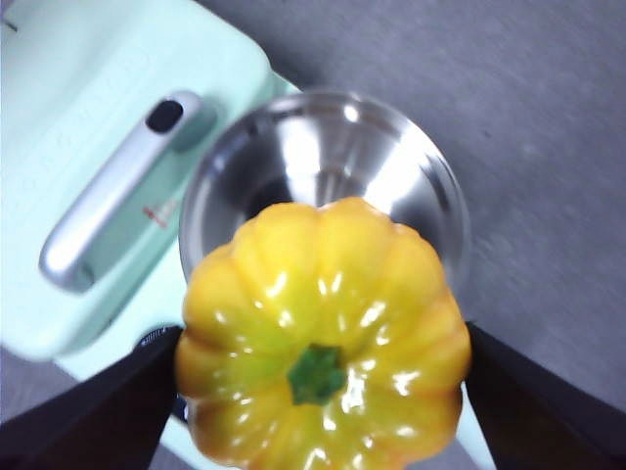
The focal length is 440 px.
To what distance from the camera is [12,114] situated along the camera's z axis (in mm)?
294

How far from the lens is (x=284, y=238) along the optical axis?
9.8 centimetres

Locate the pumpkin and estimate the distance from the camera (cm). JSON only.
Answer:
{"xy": [323, 378], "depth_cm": 8.9}

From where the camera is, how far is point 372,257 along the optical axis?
3.78 inches

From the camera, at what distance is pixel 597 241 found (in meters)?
0.392

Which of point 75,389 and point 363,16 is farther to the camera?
point 363,16

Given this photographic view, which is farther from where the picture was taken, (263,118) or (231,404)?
(263,118)

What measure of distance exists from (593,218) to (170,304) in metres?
0.364

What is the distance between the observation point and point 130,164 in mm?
253

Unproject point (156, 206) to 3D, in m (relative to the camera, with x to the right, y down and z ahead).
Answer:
(-0.107, -0.018, 0.288)

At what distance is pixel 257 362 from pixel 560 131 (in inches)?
16.09

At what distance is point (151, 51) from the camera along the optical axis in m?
0.306

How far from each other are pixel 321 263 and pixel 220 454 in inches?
1.77

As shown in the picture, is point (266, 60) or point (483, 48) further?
point (483, 48)

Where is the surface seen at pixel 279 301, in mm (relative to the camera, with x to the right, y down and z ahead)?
(-9, 14, 92)

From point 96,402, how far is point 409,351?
6.2cm

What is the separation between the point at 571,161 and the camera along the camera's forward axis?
402mm

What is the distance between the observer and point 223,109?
0.987ft
